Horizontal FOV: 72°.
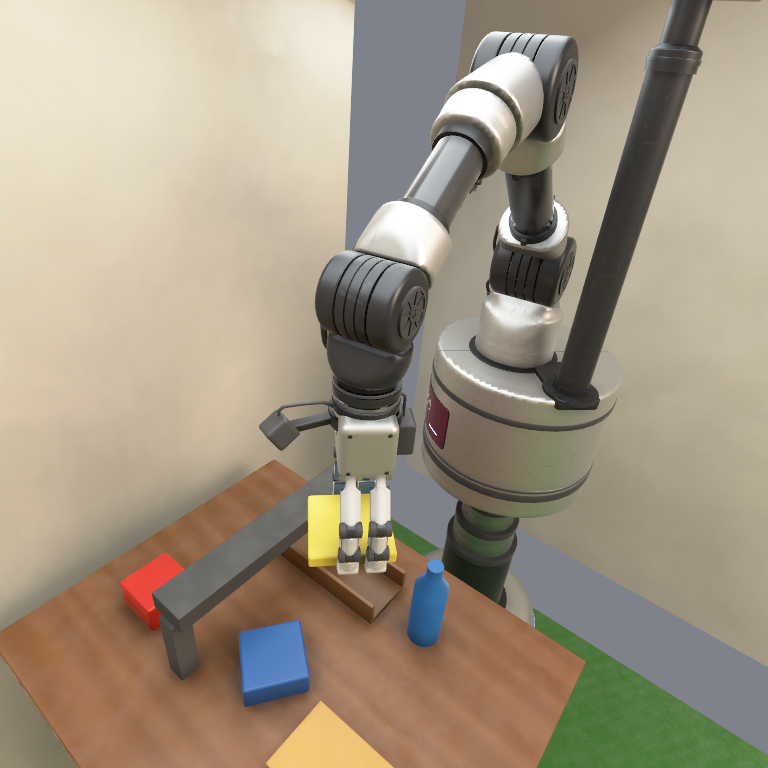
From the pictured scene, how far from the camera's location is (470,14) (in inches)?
58.35

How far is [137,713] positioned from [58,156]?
29.30 inches

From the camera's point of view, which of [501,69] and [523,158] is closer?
[501,69]

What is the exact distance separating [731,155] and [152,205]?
4.201 feet

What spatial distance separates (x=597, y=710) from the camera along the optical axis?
4.973 ft

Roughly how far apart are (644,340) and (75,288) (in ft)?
4.66

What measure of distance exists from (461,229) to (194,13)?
1.12 m

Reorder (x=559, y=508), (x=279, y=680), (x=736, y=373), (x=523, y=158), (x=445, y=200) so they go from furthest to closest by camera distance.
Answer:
(x=736, y=373) → (x=559, y=508) → (x=279, y=680) → (x=523, y=158) → (x=445, y=200)

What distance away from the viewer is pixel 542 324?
0.88m

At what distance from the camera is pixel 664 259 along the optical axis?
4.642ft

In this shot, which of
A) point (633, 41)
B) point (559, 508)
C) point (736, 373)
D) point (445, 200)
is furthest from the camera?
point (736, 373)

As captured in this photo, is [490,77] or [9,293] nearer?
[490,77]

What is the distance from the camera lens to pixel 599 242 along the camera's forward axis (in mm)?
732

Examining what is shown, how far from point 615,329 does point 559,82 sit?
1.17 meters

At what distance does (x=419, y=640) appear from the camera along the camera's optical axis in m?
0.80

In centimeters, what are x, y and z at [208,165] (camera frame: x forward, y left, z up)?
(87.4, 29.0, 36.2)

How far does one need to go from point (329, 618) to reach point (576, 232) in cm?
124.5

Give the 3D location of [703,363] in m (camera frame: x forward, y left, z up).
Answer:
(1.453, -0.879, 0.056)

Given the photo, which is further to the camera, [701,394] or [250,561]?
[701,394]

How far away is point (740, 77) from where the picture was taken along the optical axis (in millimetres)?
1183

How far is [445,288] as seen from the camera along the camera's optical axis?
1879mm

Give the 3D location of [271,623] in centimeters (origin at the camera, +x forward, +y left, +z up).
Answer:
(82.4, 17.6, -37.4)

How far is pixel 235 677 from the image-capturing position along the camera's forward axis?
2.458 ft
